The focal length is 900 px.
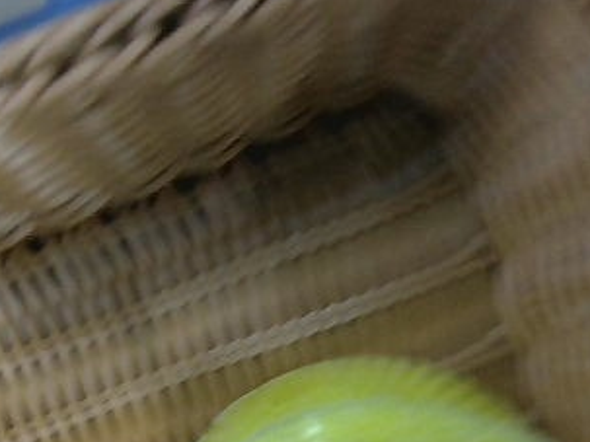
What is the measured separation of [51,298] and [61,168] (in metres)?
0.05

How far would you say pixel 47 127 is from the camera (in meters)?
0.22

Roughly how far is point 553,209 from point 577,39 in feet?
0.15

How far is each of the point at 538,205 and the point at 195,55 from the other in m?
0.10

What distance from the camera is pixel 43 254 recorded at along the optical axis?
0.876ft

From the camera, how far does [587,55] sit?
0.744ft

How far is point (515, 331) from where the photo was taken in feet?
0.89

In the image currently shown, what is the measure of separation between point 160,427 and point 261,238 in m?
0.07

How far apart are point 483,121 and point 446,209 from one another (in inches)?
1.13

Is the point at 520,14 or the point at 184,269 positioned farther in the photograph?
the point at 184,269

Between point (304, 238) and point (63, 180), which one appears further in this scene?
point (304, 238)

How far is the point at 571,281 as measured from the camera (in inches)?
9.87

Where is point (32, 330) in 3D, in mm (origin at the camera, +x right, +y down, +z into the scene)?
(-80, 33, 267)

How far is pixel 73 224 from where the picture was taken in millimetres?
265

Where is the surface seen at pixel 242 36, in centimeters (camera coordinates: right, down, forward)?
(-1.2, -4.3, 21.0)

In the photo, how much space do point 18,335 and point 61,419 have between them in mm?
29

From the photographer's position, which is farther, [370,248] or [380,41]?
[370,248]

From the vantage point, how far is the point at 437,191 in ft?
0.89

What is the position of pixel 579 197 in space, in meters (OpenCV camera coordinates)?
(0.073, -0.006, 0.242)

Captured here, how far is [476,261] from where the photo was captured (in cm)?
27.2

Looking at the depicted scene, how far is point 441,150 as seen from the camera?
27.1cm
